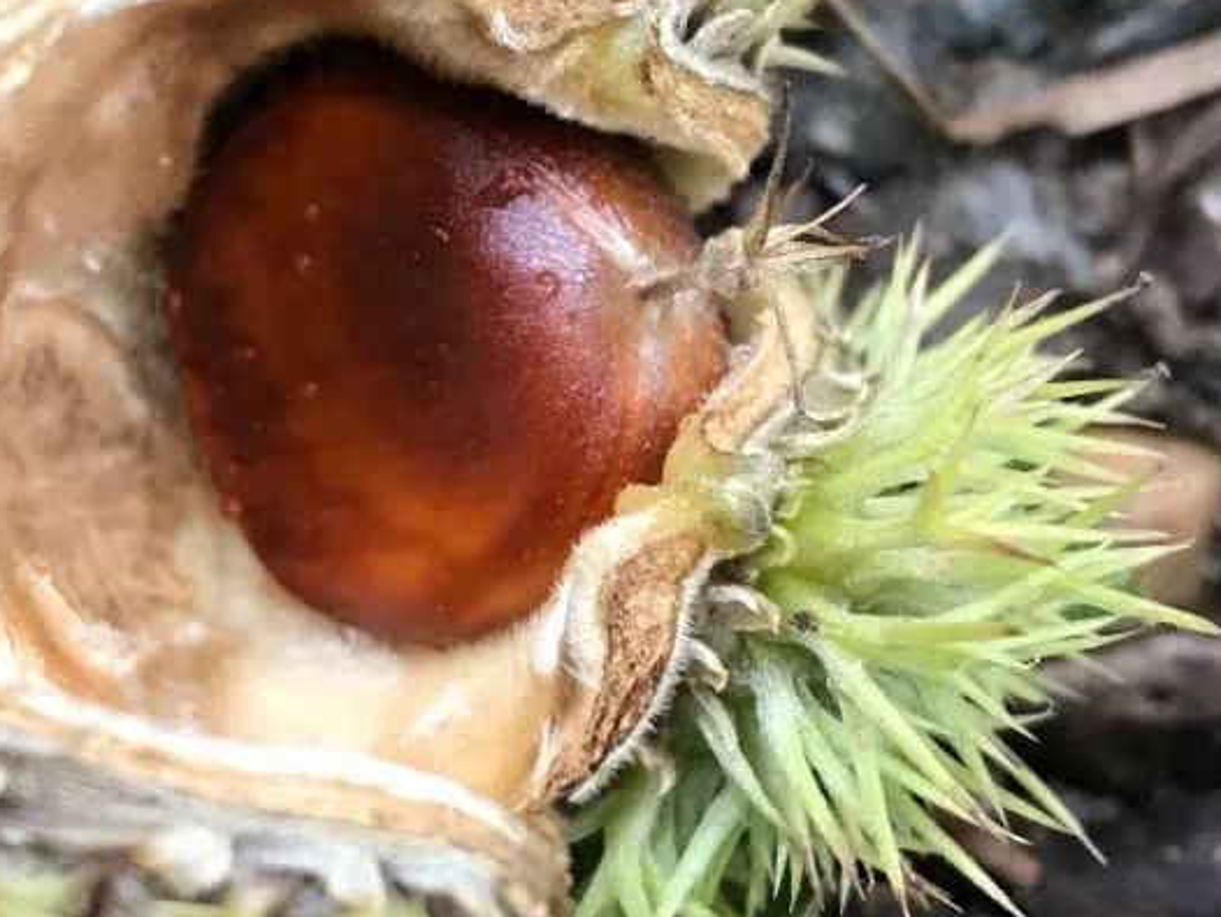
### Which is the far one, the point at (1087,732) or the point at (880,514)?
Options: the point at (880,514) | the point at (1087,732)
the point at (1087,732)

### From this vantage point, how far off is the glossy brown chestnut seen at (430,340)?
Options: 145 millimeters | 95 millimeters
145 millimeters

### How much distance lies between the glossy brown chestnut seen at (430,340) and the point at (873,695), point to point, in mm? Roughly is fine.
23 millimeters

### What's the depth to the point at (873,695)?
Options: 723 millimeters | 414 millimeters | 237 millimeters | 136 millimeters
136 millimeters

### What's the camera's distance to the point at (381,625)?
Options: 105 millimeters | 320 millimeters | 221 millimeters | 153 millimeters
153 millimeters

